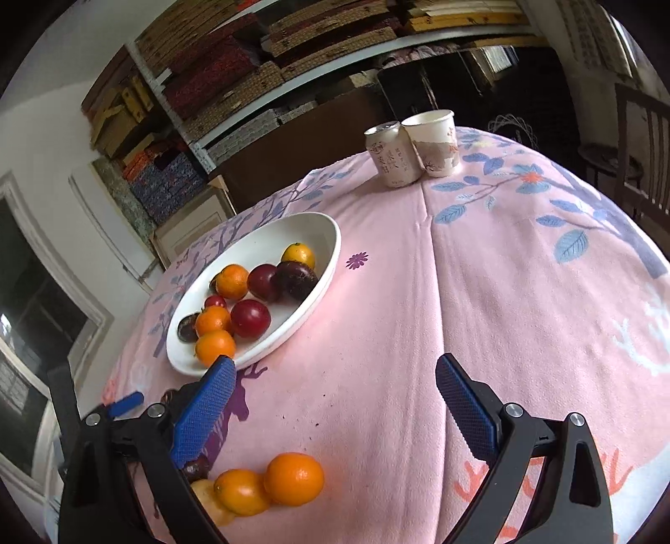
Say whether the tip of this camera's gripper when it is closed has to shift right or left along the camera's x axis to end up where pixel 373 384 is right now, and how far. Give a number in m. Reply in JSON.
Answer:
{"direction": "right", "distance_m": 0.024}

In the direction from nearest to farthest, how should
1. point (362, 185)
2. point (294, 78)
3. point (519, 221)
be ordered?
point (519, 221) < point (362, 185) < point (294, 78)

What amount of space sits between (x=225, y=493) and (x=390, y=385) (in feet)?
0.43

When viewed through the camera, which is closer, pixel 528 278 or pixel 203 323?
pixel 528 278

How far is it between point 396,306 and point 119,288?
5.033 ft

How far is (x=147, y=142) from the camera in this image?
1072 millimetres

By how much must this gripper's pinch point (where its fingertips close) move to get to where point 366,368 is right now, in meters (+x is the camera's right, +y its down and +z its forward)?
(0.020, 0.022, 0.048)

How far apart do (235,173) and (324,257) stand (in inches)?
43.04

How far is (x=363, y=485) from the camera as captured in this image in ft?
0.38

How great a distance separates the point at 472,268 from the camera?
0.19 meters

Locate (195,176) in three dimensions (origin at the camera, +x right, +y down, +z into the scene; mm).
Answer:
(-782, -606, 1185)

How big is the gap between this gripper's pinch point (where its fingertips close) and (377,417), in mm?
56

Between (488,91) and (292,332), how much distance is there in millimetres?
2548

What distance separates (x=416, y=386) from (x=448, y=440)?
4.2 centimetres

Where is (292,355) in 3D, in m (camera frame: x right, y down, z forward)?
(-0.038, 0.061, 0.217)

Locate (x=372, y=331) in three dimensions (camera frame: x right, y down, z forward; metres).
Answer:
(0.028, 0.036, 0.198)

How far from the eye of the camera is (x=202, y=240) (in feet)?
2.04

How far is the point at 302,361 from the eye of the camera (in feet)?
0.69

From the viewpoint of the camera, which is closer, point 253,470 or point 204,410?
point 204,410

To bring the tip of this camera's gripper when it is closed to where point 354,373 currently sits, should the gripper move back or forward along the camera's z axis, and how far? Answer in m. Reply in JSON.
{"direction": "forward", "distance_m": 0.049}

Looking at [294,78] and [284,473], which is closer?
[284,473]

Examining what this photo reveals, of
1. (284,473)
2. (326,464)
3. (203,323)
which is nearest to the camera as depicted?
(284,473)

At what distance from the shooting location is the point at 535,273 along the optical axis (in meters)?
0.15

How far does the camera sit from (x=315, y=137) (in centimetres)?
100.4

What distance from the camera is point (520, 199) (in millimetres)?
200

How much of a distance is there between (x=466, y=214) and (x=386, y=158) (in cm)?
14.7

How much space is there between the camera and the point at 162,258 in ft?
4.36
